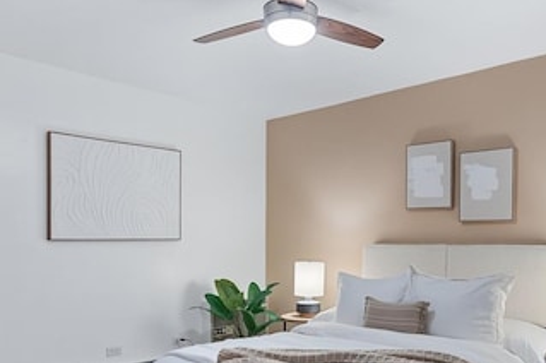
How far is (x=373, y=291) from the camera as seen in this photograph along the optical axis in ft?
11.8

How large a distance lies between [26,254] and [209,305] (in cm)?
151

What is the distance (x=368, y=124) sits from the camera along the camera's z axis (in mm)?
4736

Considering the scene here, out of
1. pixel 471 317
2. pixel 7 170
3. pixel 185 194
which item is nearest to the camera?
pixel 471 317

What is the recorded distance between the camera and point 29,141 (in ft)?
14.1

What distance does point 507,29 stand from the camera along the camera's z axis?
10.5ft

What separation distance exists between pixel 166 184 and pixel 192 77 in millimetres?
989

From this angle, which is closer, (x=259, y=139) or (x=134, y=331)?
(x=134, y=331)

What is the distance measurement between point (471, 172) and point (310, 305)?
1854 millimetres

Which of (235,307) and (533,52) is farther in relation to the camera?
(235,307)

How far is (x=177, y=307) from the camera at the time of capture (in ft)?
16.1

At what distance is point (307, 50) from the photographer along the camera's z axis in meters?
3.78

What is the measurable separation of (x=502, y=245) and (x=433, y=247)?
565 millimetres

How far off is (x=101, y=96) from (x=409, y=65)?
2.53 m

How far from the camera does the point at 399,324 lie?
3.18 metres

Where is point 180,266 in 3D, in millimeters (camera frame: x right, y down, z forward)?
(-834, 804, 4981)

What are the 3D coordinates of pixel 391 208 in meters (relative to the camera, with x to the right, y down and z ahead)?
(1.04, 0.23, 4.47)

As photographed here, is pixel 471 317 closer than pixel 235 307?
Yes

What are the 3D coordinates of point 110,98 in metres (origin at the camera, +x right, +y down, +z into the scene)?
(-1.31, -0.66, 4.73)

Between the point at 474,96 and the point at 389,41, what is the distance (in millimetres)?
936

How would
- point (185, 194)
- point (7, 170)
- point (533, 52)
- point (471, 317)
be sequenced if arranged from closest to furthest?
point (471, 317)
point (533, 52)
point (7, 170)
point (185, 194)

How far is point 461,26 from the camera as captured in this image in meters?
3.21

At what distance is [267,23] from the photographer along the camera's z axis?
2662 mm
